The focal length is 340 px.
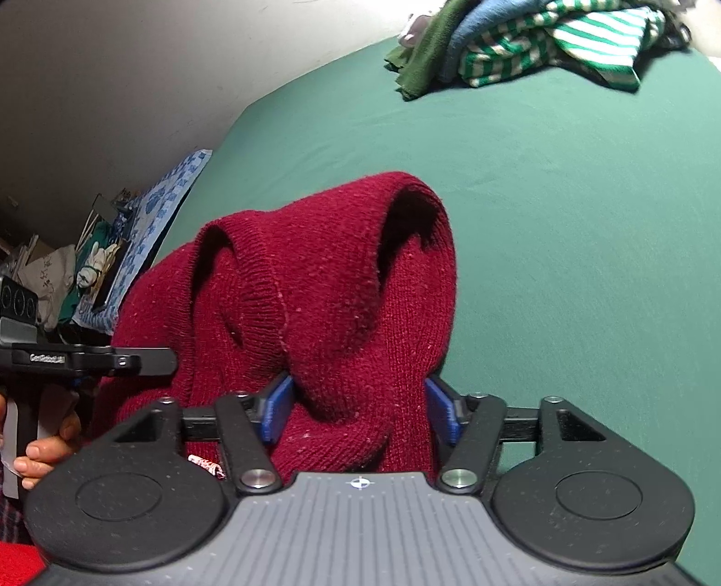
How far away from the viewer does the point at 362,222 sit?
12.4 cm

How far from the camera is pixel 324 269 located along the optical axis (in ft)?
0.402

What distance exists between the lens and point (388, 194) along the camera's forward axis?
13.2 centimetres

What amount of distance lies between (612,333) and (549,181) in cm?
11.2

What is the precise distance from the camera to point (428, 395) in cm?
11.7

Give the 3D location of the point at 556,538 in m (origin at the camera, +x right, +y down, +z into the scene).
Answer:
(0.030, 0.038, 0.036)

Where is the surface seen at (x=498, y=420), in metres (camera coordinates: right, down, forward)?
(0.035, 0.033, 0.079)

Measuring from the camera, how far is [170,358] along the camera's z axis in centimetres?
19.1

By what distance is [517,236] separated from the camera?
18.9cm

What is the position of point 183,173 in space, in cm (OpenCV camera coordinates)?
(-39.6, -26.8, 66.5)

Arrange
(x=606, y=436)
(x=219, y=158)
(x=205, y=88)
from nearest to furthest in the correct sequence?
(x=606, y=436), (x=219, y=158), (x=205, y=88)

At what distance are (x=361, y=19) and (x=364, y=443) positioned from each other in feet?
2.107

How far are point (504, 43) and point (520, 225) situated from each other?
0.654ft

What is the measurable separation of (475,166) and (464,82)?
0.468ft

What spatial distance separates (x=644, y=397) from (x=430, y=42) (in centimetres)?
35.2

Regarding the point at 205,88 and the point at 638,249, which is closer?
the point at 638,249

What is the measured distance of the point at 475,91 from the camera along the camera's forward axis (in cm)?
28.3

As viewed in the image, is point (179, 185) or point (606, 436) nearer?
point (606, 436)

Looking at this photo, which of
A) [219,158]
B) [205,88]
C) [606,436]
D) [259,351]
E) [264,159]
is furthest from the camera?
[205,88]

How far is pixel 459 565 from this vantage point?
0.035 m

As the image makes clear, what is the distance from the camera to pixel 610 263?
15.1cm

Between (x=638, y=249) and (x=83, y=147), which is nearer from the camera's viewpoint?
(x=638, y=249)

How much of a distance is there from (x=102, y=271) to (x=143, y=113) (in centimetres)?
41.8
